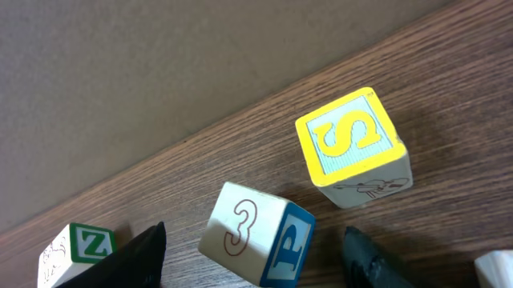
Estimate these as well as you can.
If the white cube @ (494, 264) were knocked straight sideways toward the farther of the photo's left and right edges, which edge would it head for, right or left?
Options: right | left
left
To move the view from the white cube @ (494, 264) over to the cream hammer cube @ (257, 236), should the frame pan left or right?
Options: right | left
left
